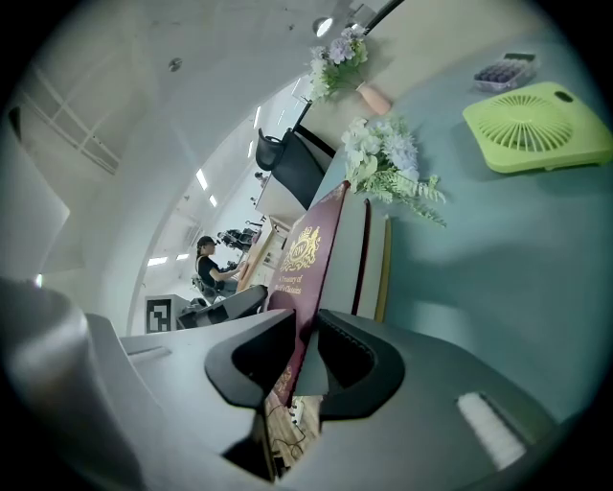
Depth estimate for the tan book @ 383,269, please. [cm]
16.3
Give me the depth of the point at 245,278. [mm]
1207
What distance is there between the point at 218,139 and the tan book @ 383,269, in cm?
297.5
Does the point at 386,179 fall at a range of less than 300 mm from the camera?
Yes
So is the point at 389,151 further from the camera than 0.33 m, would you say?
No
